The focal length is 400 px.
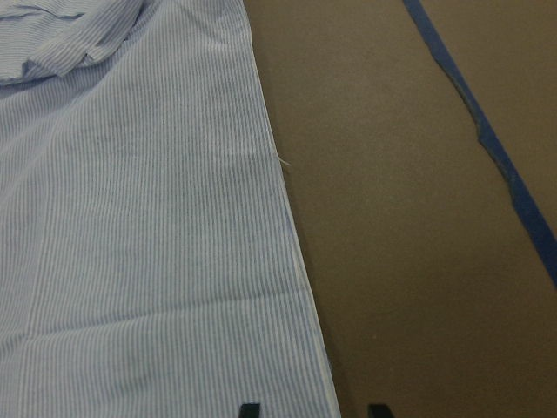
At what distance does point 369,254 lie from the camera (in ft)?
0.661

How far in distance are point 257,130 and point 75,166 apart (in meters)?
0.125

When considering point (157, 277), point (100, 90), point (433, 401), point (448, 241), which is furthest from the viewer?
point (100, 90)

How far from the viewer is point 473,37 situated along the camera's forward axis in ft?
0.816

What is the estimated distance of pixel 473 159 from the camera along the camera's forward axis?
0.694 feet

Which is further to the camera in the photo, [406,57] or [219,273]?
[406,57]

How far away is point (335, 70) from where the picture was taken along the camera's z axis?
0.262m

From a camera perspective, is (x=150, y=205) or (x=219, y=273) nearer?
(x=219, y=273)

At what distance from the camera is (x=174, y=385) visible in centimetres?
19.3

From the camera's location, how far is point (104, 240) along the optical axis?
24.0 cm

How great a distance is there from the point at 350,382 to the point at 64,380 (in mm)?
144

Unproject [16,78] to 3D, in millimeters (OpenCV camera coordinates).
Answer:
(-212, -104, 322)

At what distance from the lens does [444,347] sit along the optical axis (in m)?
0.175

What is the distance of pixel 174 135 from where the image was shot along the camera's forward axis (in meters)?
0.265

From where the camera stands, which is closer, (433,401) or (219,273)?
(433,401)

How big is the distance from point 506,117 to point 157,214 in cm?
20.4

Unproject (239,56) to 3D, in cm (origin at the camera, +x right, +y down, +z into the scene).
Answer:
(-2.8, -10.6, 28.2)

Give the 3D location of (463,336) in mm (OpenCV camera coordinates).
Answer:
(80, 56, 176)

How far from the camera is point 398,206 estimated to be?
8.24 inches

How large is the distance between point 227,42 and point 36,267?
198mm

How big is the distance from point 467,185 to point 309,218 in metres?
0.083

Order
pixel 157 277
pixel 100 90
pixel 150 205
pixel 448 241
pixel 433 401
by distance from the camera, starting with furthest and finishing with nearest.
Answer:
pixel 100 90 → pixel 150 205 → pixel 157 277 → pixel 448 241 → pixel 433 401

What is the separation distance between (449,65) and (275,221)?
5.60 inches
